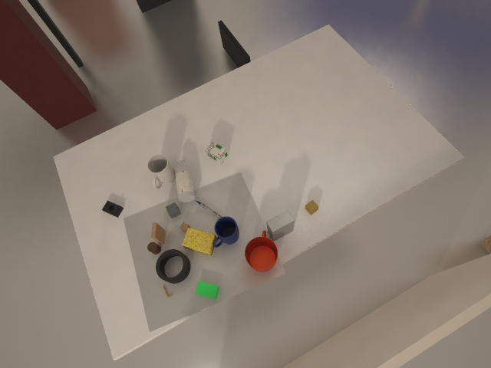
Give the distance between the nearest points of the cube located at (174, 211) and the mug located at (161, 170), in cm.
7.8
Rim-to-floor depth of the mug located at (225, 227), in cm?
8.7
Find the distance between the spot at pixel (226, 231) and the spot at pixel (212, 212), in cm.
8.2
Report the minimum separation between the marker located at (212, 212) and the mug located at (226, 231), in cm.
1.0
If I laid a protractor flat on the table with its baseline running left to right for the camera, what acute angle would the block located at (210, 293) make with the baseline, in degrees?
14
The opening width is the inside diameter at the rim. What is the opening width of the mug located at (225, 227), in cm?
6.3
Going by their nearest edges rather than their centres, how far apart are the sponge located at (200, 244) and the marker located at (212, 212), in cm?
5.5
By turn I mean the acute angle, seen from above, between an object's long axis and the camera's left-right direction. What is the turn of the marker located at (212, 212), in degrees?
36
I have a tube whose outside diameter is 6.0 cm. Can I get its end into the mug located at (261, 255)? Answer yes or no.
yes
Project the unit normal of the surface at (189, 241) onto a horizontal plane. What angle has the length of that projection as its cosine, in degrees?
90
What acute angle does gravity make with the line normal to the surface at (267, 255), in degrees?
0
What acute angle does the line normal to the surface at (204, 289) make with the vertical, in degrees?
0
